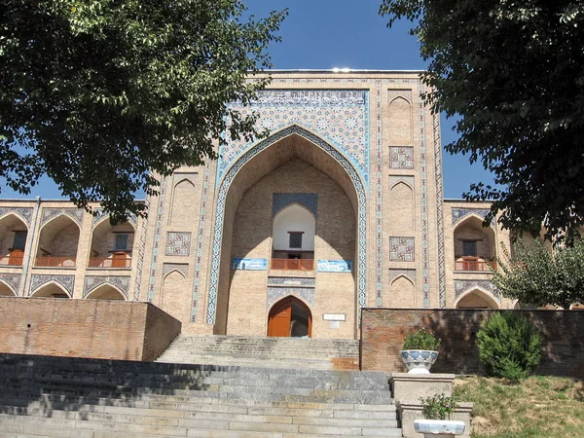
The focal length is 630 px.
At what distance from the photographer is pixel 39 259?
21.2 m

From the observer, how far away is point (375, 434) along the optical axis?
23.9 feet

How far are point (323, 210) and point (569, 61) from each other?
13.6 metres

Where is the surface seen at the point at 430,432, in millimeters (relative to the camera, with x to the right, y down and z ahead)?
(1362, 2098, 6180)

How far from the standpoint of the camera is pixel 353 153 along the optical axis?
1891cm

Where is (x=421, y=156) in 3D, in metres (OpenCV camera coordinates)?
(3.88, -1.87, 18.78)

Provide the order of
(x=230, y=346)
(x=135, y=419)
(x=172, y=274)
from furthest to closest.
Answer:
(x=172, y=274), (x=230, y=346), (x=135, y=419)

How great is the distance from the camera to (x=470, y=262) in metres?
19.6

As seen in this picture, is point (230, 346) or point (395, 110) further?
point (395, 110)

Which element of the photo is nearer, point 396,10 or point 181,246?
point 396,10

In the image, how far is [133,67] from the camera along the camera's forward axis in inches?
287

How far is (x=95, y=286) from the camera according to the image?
20047 millimetres

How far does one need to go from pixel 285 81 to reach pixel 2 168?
42.8 ft

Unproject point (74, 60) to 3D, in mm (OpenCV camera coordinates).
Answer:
(-2596, -1888, 7512)

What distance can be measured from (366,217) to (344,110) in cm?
356

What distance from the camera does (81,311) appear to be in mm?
12430

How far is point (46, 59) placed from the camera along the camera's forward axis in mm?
7266

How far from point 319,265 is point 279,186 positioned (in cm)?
297

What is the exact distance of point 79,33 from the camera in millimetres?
6953

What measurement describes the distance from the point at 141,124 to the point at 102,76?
32.8 inches

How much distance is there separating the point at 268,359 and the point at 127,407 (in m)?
6.08

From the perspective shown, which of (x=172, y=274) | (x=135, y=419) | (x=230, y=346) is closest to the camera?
(x=135, y=419)

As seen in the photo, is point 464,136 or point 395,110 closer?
point 464,136
